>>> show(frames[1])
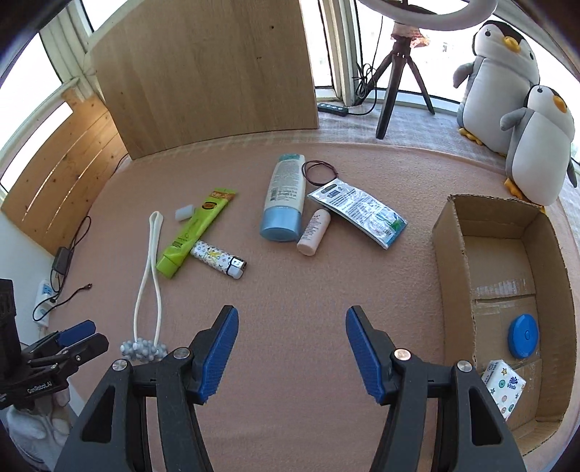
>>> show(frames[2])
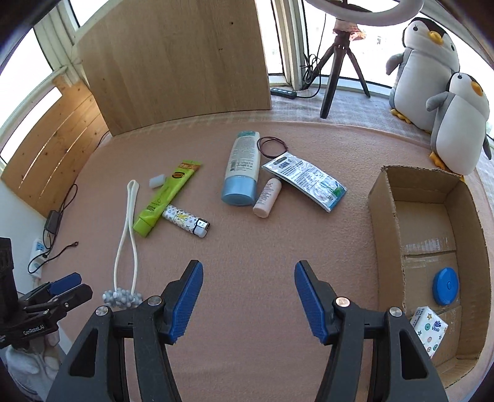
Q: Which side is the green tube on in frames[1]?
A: Left.
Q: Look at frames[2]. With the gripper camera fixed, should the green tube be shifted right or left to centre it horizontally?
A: Right.
